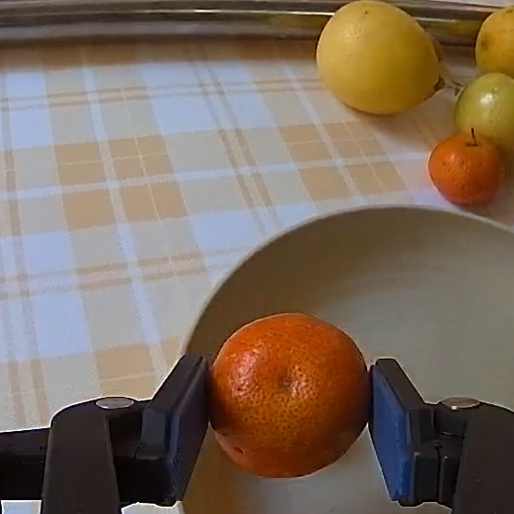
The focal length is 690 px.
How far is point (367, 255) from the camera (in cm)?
26.5
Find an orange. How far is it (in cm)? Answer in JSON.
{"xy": [289, 382], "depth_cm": 13.8}
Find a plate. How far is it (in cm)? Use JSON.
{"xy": [443, 291], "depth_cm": 27.4}
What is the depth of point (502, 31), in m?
0.37
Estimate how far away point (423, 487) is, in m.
0.10
